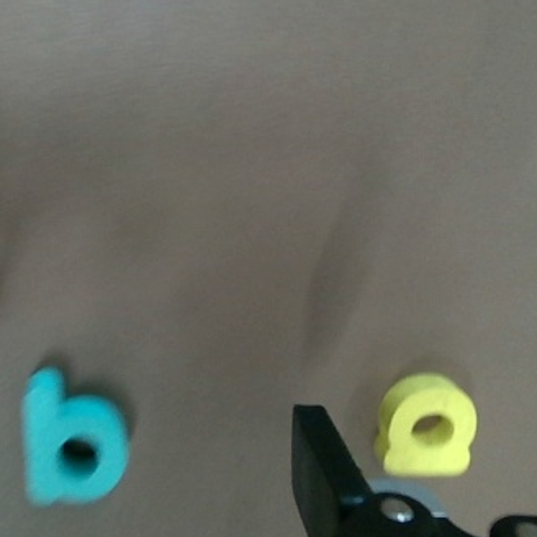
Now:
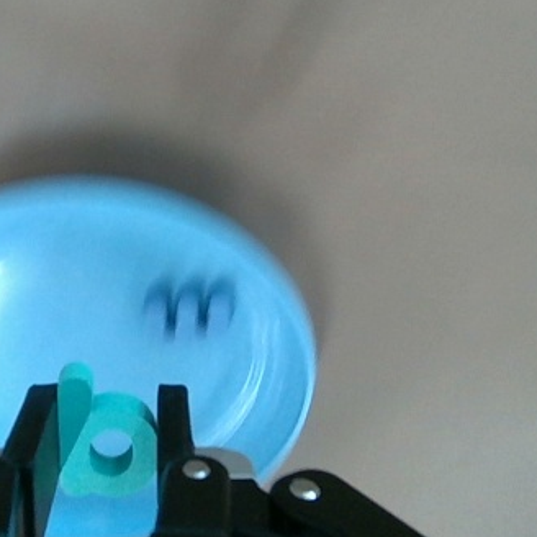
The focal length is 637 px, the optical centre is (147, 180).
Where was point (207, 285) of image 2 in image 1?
out of view
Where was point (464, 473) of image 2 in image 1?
out of view
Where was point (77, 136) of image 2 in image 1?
out of view
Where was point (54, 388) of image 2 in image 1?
on the gripper
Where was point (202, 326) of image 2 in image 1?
out of view
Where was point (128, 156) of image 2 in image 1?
out of view
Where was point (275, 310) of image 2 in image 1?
out of view
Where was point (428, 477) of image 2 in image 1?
out of view
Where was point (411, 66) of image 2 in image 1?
out of view
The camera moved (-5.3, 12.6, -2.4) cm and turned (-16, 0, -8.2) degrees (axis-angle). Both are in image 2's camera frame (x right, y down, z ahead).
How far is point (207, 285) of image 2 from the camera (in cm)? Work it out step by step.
Match in image 1: out of view, so can't triangulate
Depth ≈ 26.9 cm
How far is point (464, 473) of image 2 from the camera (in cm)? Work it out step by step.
Match in image 1: out of view, so can't triangulate
Depth ≈ 33.5 cm
